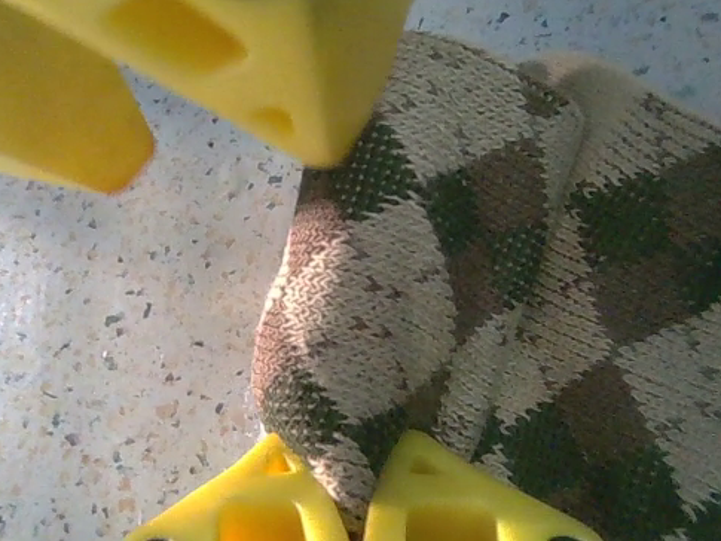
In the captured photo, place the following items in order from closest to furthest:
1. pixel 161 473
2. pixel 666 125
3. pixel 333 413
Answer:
pixel 333 413, pixel 666 125, pixel 161 473

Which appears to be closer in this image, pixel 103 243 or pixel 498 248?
pixel 498 248

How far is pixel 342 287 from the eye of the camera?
0.079 metres

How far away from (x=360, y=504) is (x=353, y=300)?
26mm

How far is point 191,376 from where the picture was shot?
0.132 metres

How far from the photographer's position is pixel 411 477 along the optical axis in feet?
0.254

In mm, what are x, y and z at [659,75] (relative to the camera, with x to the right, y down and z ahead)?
(63, -41, 122)

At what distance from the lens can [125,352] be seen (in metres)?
0.140

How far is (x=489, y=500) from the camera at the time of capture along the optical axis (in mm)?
72

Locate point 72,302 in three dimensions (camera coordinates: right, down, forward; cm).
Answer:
(-7.6, 0.8, 15.2)

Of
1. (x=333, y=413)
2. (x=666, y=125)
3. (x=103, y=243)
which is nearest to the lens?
(x=333, y=413)

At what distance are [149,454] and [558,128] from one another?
0.106 m

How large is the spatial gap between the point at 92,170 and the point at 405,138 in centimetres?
6.2

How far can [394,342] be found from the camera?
0.264 feet

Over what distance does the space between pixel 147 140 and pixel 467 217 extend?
0.068 m

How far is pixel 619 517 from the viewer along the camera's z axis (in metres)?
0.087

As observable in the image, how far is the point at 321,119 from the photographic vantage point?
0.056 m

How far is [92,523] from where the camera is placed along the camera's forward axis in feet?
0.413

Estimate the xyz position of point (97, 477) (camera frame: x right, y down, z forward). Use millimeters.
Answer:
(-59, 47, 130)

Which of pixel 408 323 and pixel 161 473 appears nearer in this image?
pixel 408 323

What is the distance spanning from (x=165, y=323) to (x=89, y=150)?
0.157ft

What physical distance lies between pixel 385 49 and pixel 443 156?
2.5 centimetres
